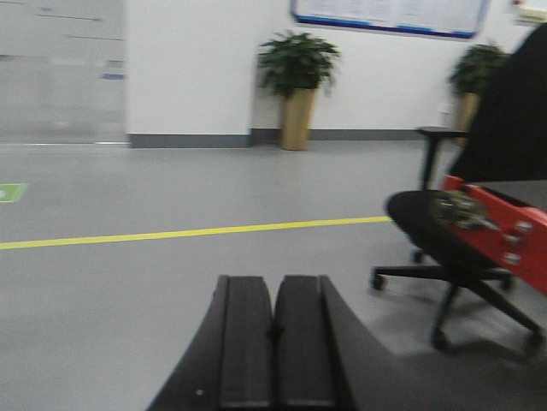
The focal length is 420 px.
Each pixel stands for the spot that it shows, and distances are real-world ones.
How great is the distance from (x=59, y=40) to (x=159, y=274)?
7.985 ft

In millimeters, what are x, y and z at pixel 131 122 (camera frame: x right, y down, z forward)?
(-1218, -593, 3601)

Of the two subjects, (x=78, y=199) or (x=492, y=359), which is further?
(x=78, y=199)

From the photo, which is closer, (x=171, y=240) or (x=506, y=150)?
(x=506, y=150)

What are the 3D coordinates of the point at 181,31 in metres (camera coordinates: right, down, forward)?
(-0.761, -1.317, 3.479)

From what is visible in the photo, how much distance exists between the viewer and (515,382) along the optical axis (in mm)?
1446

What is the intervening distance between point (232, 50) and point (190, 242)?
88.09 inches

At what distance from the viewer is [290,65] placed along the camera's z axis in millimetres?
3684

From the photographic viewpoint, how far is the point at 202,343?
0.302 ft

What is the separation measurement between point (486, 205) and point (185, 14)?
321.8 centimetres

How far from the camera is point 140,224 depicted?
2.231m

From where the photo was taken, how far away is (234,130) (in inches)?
154.10

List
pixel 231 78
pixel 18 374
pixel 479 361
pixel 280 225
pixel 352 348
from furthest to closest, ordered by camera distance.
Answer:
pixel 231 78
pixel 280 225
pixel 479 361
pixel 18 374
pixel 352 348

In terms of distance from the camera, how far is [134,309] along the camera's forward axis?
5.054ft

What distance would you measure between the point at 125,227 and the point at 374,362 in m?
2.269

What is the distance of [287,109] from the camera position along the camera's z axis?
3900mm

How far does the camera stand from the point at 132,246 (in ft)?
6.235

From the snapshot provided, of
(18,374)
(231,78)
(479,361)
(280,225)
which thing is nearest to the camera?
(18,374)

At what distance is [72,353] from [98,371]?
0.120 metres

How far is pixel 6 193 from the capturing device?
2.513 m

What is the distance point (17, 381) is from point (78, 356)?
174 mm

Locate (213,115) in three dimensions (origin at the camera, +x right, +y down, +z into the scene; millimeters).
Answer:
(-550, -689, 3799)

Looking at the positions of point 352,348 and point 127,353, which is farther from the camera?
point 127,353
